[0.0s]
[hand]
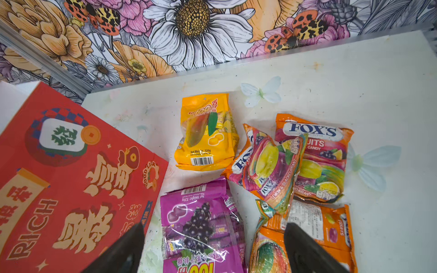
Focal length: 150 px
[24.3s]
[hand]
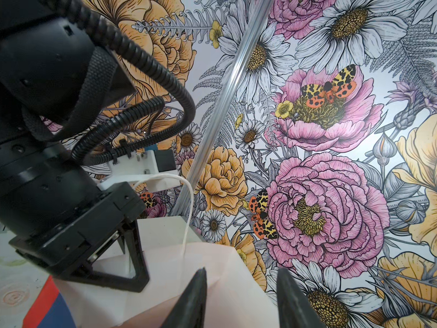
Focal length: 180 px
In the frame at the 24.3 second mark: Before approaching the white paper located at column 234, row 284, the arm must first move 0.008 metres left and 0.157 metres down.
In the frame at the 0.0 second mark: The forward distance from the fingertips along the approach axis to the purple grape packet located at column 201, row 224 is 0.114 metres.
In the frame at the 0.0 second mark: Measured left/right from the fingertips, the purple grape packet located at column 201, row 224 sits 0.020 metres left.
